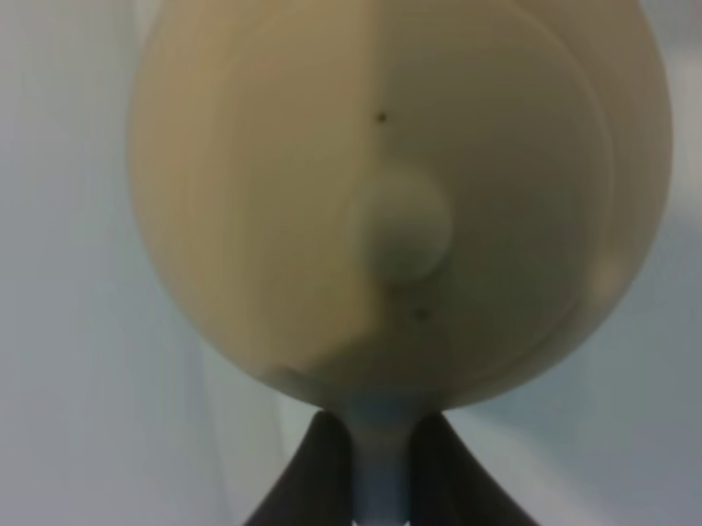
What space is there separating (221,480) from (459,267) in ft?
0.590

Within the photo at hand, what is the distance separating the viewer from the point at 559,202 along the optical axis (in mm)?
102

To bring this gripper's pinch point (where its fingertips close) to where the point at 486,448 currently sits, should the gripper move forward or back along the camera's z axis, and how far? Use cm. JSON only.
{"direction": "forward", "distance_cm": 7.9}

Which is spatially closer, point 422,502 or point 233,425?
point 422,502

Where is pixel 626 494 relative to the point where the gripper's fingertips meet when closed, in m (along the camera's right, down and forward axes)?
(0.070, 0.031, 0.058)

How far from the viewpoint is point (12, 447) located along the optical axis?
0.241 metres

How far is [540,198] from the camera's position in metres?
0.101

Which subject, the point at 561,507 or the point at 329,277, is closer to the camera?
the point at 329,277

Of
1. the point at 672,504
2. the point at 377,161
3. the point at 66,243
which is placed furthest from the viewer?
the point at 66,243

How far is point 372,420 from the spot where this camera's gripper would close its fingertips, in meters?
0.011

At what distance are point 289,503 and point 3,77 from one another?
20.3 cm

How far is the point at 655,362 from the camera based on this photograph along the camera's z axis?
16.5cm

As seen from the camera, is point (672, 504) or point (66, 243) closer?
point (672, 504)

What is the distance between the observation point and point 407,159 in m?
0.096

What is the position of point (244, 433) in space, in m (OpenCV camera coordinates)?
(-0.042, 0.061, 0.245)

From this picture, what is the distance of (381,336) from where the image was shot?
107 mm

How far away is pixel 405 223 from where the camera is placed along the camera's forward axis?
9.9 cm

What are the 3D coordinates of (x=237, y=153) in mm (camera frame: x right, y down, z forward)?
(-18, -17, 99)

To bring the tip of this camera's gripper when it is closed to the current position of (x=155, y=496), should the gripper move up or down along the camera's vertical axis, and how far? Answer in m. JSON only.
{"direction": "down", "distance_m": 0.054}

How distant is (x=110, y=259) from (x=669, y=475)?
189mm

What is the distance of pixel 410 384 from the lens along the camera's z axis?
0.111m

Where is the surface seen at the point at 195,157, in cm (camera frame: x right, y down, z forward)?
(-2.5, -1.7, 10.2)

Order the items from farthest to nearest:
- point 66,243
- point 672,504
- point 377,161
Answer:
1. point 66,243
2. point 672,504
3. point 377,161

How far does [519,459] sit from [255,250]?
0.129 metres

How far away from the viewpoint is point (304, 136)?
0.315 ft
